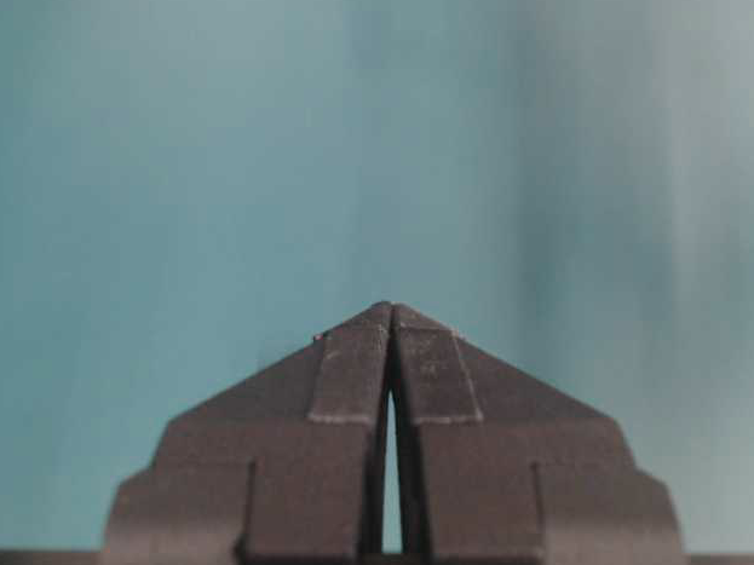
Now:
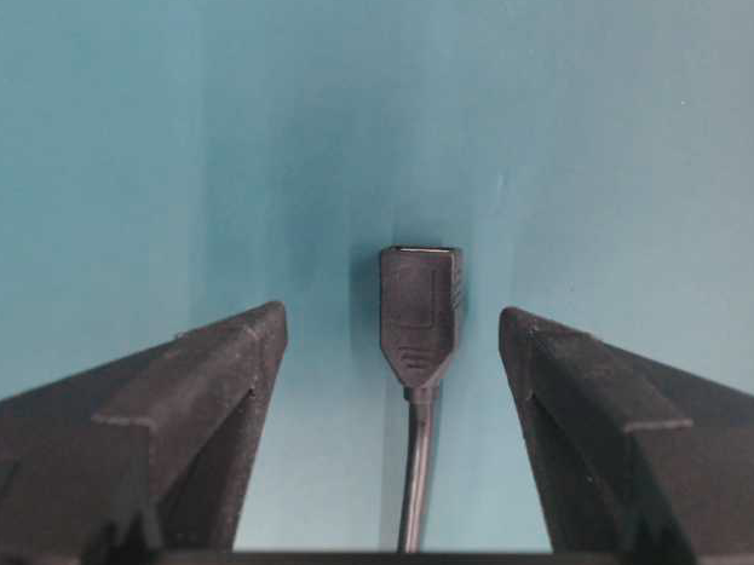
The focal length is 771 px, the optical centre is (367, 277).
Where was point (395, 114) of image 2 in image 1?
[289, 274]
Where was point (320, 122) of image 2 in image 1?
[246, 276]
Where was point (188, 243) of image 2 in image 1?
[159, 342]
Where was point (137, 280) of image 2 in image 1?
[124, 363]
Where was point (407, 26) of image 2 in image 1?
[298, 228]
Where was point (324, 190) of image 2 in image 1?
[245, 314]
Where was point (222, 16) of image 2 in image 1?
[196, 217]
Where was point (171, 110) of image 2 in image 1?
[160, 265]
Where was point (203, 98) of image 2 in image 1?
[180, 259]
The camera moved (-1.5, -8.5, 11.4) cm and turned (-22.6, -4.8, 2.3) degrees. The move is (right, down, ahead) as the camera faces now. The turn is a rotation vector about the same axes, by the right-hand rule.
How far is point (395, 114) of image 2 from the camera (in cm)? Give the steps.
Match in image 1: (289, 274)
Lens distortion: small
With the camera's turn undone = (289, 274) rotated by (22.6, 4.8, -2.3) degrees = (344, -44)
Shift in y = -44 - 114 = -158 px
Pixels from centre = -44 - 277 = -321 px
Depth = (focal length * move down - pixels from centre * move ahead) / shift = (771 * (-8.5) - (-321) * 11.4) / (-158) = (-6553.5 - (-3659.4)) / (-158) = -2894.1 / (-158) = 18.3 cm
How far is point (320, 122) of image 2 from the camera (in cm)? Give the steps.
Match in image 1: (246, 276)
Lens distortion: small
With the camera's turn undone = (246, 276) rotated by (22.6, 4.8, -2.3) degrees = (299, -39)
Shift in y = -39 - 122 = -161 px
Pixels from centre = -39 - 277 = -316 px
Depth = (focal length * move down - pixels from centre * move ahead) / shift = (771 * (-8.5) - (-316) * 11.4) / (-161) = (-6553.5 - (-3602.4)) / (-161) = -2951.1 / (-161) = 18.3 cm
